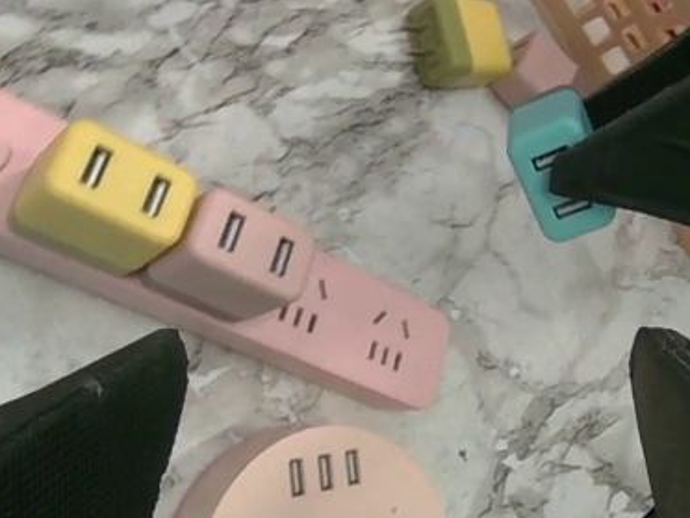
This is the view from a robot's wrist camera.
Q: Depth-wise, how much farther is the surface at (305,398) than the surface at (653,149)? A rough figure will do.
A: approximately 0.10 m
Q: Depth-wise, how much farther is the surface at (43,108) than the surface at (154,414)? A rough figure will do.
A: approximately 0.16 m
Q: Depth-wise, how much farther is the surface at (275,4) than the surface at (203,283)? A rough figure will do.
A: approximately 0.11 m
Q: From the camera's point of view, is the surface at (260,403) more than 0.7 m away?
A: no
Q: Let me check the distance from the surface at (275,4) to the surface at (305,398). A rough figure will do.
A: approximately 0.17 m
